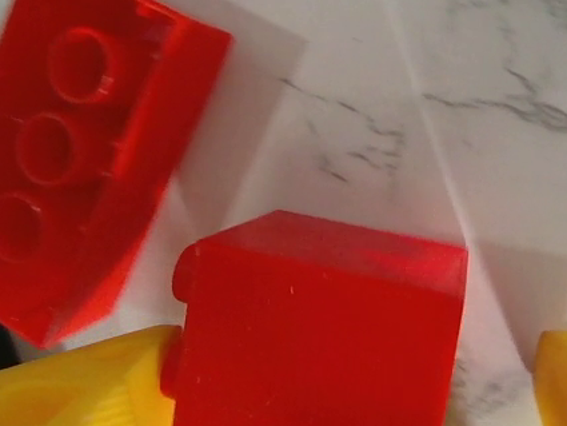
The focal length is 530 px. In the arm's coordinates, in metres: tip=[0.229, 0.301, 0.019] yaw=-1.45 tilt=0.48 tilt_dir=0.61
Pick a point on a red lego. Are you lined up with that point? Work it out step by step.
Red lego: at (98, 86)
Going straight down, the gripper lands at: (363, 356)
Error right in the image ~ -0.044 m
Error up in the image ~ 0.048 m
Image right, in the arm's axes = (cos(yaw), sin(yaw)) = (cos(-1.45), sin(-1.45)) = (0.121, -0.993)
Image up, in the arm's axes = (-sin(yaw), cos(yaw)) = (0.993, 0.121)
Move = error right * image right + error up * image up = -0.044 * (0.121, -0.993) + 0.048 * (0.993, 0.121) = (0.042, 0.049) m
Target = tip + move = (0.229, 0.301) + (0.042, 0.049) = (0.271, 0.350) m
Distance to move = sqrt(0.042**2 + 0.049**2) = 0.065 m
Lined up (within 0.02 m)? 0.065 >= 0.02, so no
